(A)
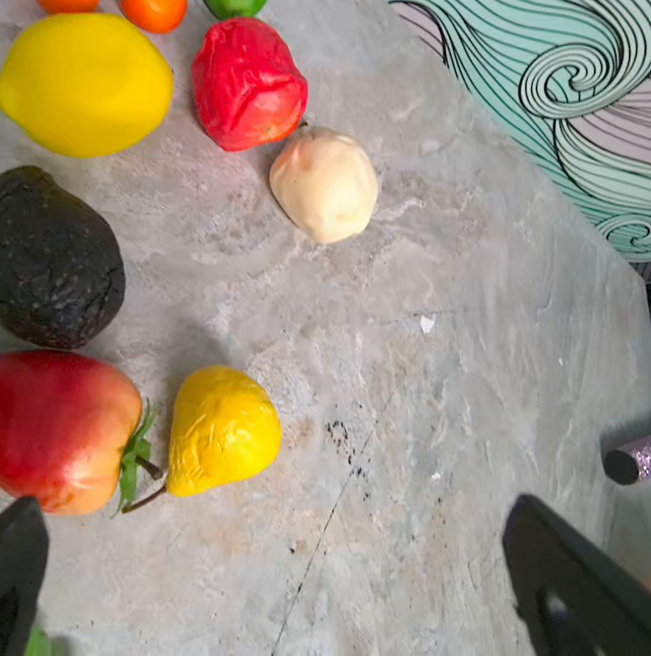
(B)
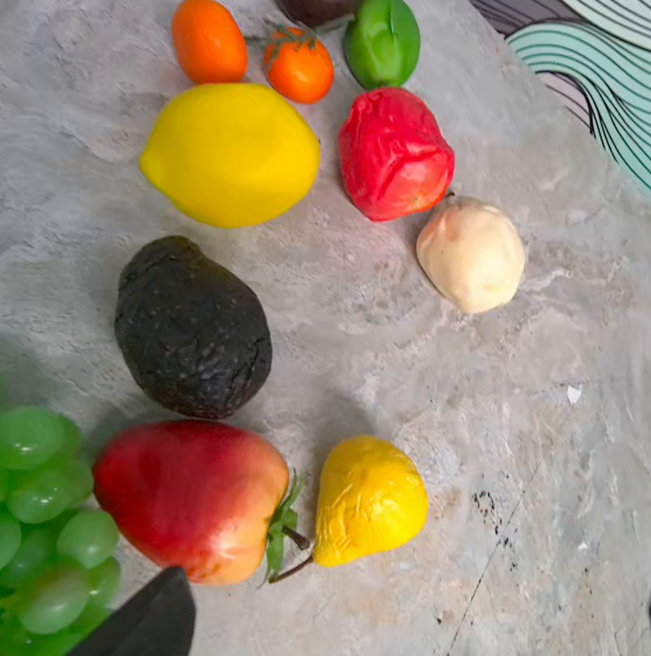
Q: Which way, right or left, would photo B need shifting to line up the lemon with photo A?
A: left
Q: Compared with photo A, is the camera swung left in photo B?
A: yes
